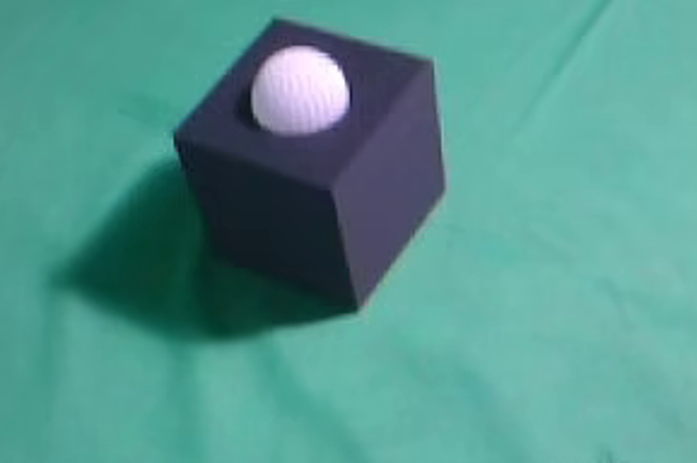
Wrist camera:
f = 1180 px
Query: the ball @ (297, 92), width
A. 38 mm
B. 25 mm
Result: A
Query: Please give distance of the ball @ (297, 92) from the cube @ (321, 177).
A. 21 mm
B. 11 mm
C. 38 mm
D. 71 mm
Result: C
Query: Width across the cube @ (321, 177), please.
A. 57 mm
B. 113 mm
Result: B
